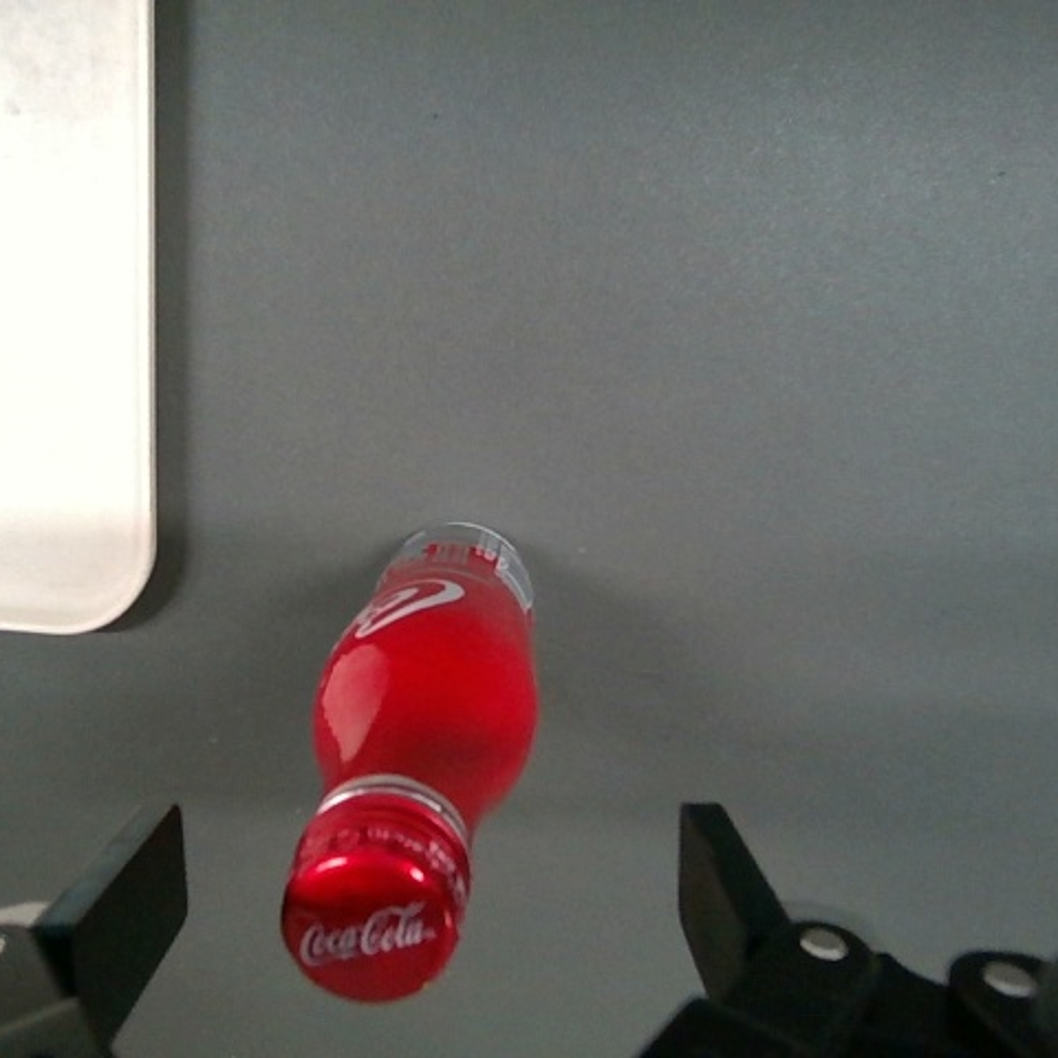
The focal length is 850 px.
> In the real world, how wide is the cap near <380, 880>?
26 mm
> Could you work out the distance between the bottle near <428, 699> and the cap near <380, 880>?
49 mm
> Depth estimate for the cap near <380, 880>, please.
122 mm
